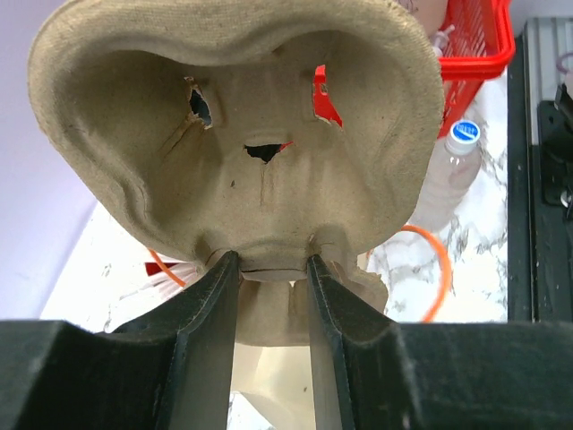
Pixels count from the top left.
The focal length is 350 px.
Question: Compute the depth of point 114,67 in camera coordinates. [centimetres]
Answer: 9.7

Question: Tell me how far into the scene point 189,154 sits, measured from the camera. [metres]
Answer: 0.141

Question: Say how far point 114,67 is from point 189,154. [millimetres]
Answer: 48

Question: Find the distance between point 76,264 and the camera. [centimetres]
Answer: 62.0

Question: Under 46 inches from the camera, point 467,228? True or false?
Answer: true

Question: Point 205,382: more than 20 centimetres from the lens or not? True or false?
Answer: false

